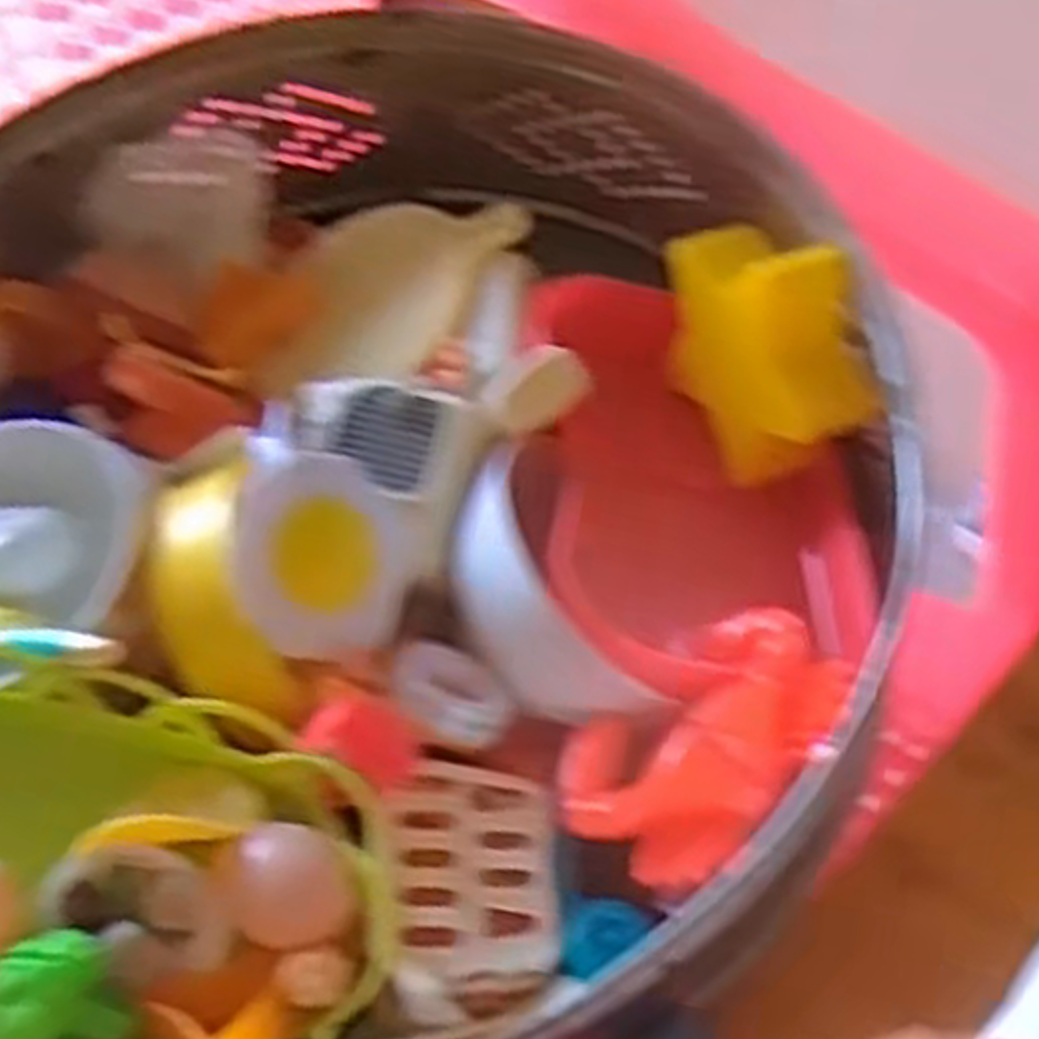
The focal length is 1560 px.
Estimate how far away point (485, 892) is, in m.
0.478
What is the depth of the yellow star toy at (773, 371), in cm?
58.9
